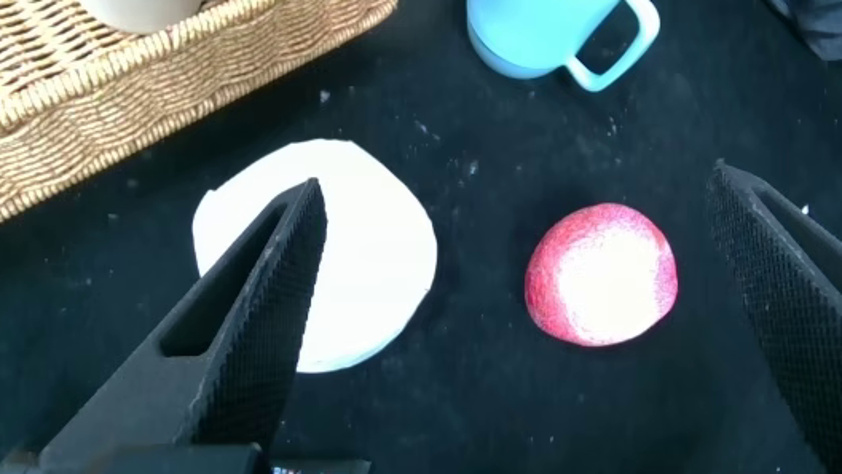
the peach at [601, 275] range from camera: 22.7cm
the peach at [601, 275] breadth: 7.2cm
